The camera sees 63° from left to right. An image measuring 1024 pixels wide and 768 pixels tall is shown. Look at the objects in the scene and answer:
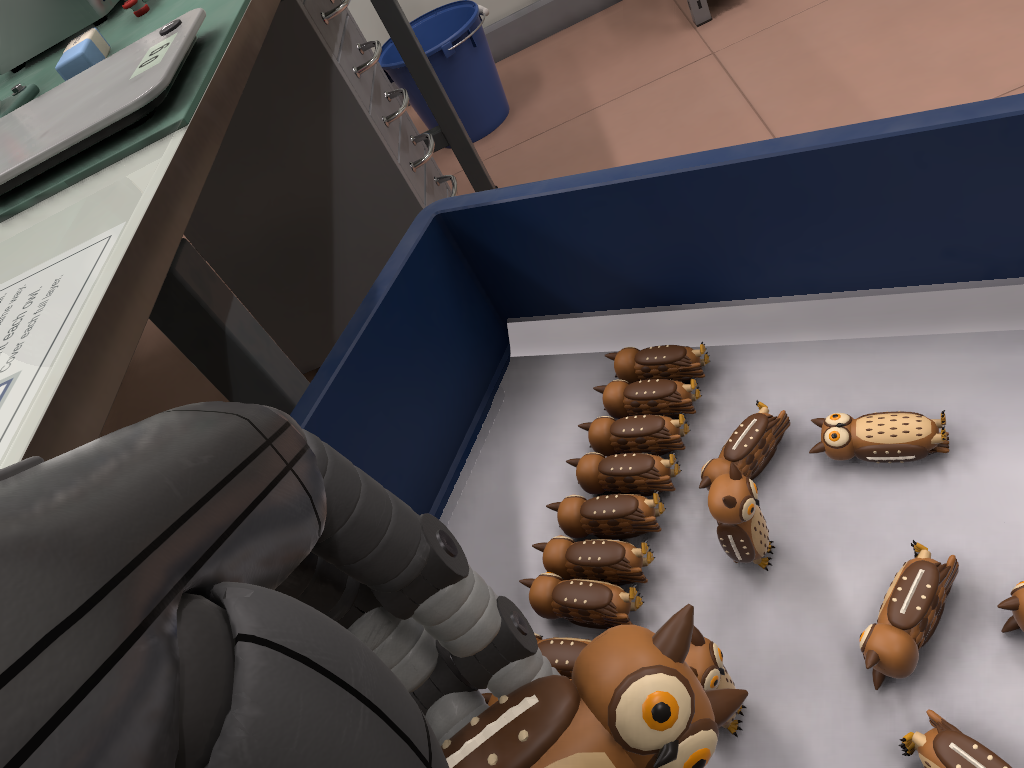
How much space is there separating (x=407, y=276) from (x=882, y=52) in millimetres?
1407

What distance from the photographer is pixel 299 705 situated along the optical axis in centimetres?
7.3

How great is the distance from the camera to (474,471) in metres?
0.596

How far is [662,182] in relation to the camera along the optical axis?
512 mm

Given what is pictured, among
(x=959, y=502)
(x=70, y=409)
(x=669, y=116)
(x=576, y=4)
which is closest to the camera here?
(x=70, y=409)

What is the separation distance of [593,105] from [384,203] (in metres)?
0.740

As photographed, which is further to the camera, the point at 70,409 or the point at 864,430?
the point at 864,430

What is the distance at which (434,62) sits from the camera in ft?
6.348

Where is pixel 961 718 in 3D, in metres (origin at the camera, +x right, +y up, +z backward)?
(0.195, -0.145, -0.361)

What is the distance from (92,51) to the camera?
70.4 cm

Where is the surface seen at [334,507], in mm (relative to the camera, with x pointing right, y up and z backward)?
(-26, -18, -123)

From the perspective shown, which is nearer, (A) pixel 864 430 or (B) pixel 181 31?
(A) pixel 864 430

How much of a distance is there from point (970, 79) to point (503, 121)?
3.517 ft

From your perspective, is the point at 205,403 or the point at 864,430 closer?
the point at 205,403

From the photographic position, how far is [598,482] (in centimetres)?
51.7

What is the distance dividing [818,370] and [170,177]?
1.309 feet

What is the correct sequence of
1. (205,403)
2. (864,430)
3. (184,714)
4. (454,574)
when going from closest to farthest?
1. (184,714)
2. (205,403)
3. (454,574)
4. (864,430)

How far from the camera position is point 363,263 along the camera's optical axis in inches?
60.39

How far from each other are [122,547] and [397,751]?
3.2 cm

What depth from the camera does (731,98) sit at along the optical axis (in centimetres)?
171.7

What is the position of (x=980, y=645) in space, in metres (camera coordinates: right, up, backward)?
(0.213, -0.119, -0.377)

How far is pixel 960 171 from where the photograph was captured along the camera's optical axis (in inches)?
17.35

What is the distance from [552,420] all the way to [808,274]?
0.199 m
